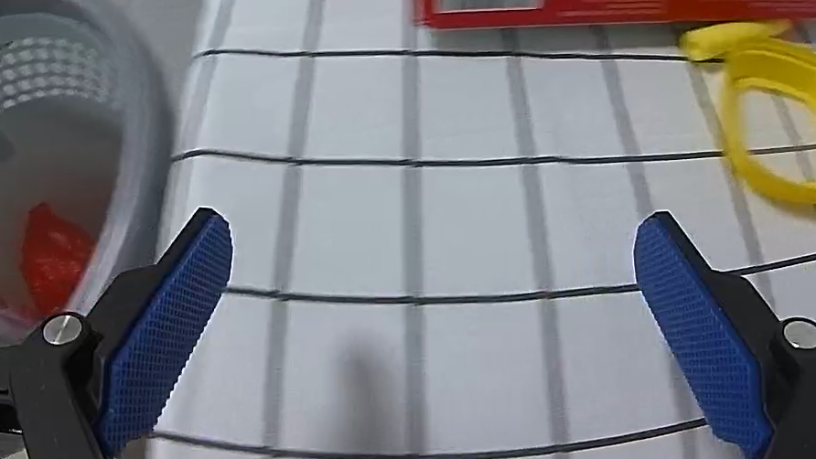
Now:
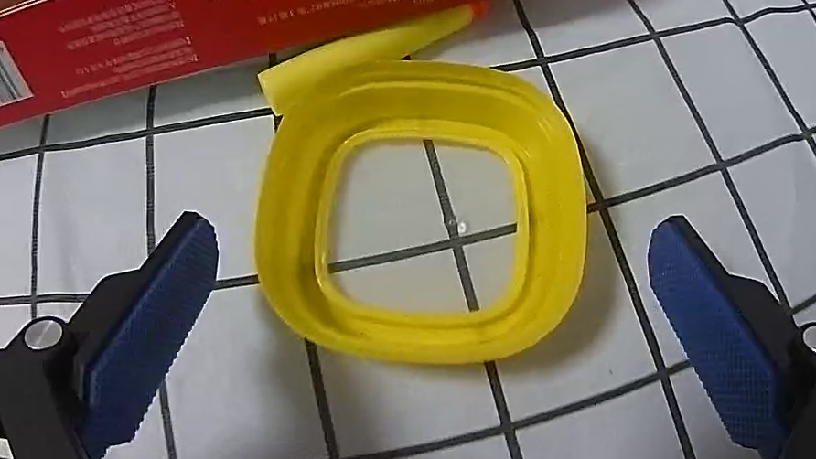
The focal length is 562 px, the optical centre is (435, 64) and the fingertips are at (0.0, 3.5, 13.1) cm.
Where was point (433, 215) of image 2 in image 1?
[787, 132]
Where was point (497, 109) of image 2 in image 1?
out of view
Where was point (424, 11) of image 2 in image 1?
[770, 16]
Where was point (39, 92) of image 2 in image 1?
[547, 7]
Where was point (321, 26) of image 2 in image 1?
[725, 10]
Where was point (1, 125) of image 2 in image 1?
[490, 26]
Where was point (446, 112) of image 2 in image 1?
[786, 78]
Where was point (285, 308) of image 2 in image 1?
[742, 165]
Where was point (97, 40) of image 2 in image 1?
out of view
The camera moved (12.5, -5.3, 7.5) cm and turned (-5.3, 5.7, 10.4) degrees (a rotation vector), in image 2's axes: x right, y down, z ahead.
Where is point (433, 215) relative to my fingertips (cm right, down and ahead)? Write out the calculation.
Same point in image 1: (787, 132)
Lens distortion: too large to triangulate
Depth by eye ~ 13.5 cm
Right of the camera = (x - centre x) * depth / focal length = (433 - 435) * 13.5 / 562 = 0.0 cm
Down from the camera = (y - centre y) * depth / focal length = (215 - 64) * 13.5 / 562 = 3.6 cm
From the fingertips = (right, down, depth) - fingertips = (0.0, 3.6, 13.5) - (0.0, 3.5, 13.1) = (0.0, 0.1, 0.4) cm
Would the fingertips close on that exact spot? yes
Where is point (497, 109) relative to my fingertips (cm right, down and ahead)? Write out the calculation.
Same point in image 1: out of view, so can't triangulate
Depth by eye ~ 14.2 cm
Right of the camera = (x - centre x) * depth / focal length = (497 - 435) * 14.2 / 562 = 1.6 cm
Down from the camera = (y - centre y) * depth / focal length = (109 - 64) * 14.2 / 562 = 1.1 cm
From the fingertips = (right, down, depth) - fingertips = (1.6, 1.1, 14.2) - (0.0, 3.5, 13.1) = (1.6, -2.4, 1.1) cm
Would the fingertips close on that exact spot? no
